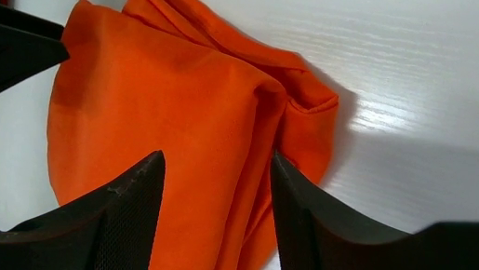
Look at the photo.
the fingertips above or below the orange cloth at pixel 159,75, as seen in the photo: below
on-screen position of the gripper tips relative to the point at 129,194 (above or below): above
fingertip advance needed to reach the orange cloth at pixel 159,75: 79 mm
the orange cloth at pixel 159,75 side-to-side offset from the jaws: left: 38 mm
